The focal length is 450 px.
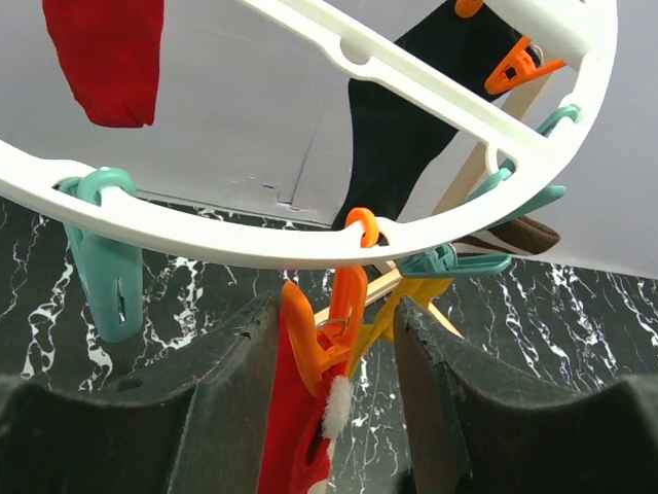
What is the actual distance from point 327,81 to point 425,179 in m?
0.204

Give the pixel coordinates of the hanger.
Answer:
(223, 242)

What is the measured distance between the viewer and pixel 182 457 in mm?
61

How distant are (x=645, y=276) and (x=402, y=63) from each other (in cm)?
90.6

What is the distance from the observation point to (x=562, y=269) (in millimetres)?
771

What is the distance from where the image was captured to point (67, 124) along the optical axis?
560 millimetres

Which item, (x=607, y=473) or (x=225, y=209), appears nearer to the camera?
(x=607, y=473)

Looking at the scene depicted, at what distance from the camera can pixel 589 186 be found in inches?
25.93

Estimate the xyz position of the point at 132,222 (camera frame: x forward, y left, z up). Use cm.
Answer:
(10.1, 4.4, 0.5)

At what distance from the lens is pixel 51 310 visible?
1.568ft

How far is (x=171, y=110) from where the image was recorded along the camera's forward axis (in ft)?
1.799

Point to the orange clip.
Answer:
(324,333)

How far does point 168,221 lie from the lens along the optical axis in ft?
0.338

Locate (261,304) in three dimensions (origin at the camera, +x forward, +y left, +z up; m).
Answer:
(0.132, 0.020, -0.017)

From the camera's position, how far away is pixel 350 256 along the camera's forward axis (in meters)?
0.121

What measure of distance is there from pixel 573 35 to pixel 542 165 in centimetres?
7.7

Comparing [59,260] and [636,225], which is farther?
[636,225]

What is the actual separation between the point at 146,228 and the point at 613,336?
79.6 cm

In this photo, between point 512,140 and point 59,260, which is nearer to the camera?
point 512,140
